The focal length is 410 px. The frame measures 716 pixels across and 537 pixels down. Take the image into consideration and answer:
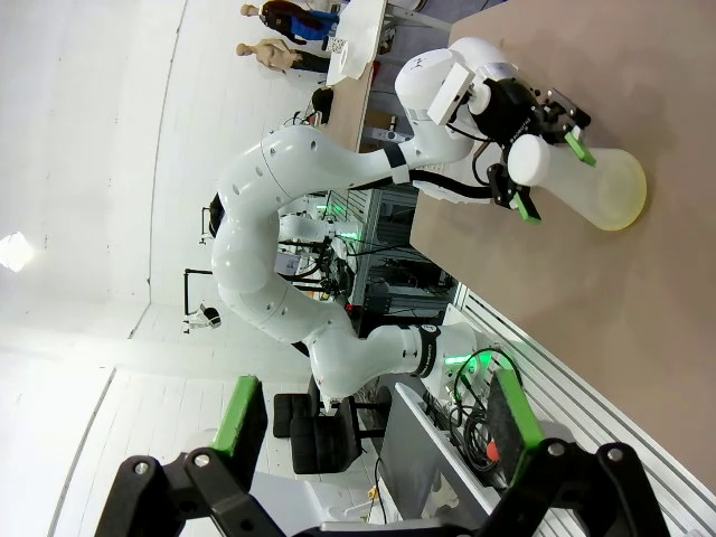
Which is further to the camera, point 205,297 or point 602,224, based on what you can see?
point 205,297

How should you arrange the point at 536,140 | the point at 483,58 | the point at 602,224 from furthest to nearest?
the point at 483,58 > the point at 602,224 > the point at 536,140

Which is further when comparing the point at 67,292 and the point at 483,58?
the point at 67,292

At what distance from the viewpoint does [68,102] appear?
11.614ft

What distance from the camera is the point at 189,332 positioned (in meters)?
4.193

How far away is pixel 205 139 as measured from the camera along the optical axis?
167.88 inches

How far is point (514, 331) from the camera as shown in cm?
80.8

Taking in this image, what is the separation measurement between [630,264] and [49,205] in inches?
211.65

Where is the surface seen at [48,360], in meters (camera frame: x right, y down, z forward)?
(-3.012, 0.837, 3.038)

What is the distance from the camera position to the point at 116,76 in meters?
3.658

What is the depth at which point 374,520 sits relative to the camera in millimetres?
1211

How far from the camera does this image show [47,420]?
2367 millimetres

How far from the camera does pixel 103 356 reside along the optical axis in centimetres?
337.2

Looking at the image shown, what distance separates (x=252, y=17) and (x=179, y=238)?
2786 mm

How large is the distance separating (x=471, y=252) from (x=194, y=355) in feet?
12.081

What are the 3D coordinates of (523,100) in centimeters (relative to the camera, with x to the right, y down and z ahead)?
(19.4, -20.7, 42.4)

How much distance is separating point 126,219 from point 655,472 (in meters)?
5.058

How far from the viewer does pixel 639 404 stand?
372 millimetres

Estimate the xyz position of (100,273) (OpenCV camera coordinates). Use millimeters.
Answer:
(-3198, -11, 4284)

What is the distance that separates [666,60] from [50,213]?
5.438 metres

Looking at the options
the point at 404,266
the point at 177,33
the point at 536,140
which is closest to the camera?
the point at 536,140

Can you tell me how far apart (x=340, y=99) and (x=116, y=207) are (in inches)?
136.06

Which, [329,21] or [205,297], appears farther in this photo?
[205,297]
